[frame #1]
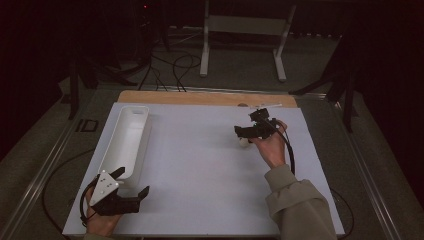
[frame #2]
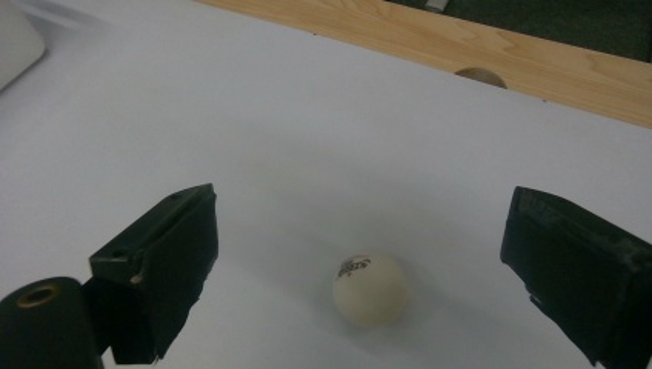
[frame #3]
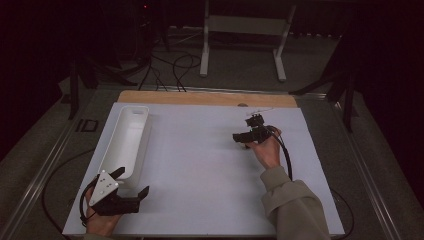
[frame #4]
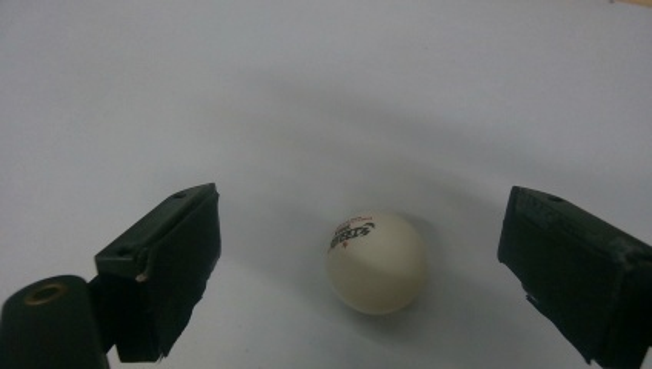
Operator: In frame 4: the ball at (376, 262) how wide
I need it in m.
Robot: 0.037 meters
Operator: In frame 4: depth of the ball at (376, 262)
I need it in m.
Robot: 0.120 meters
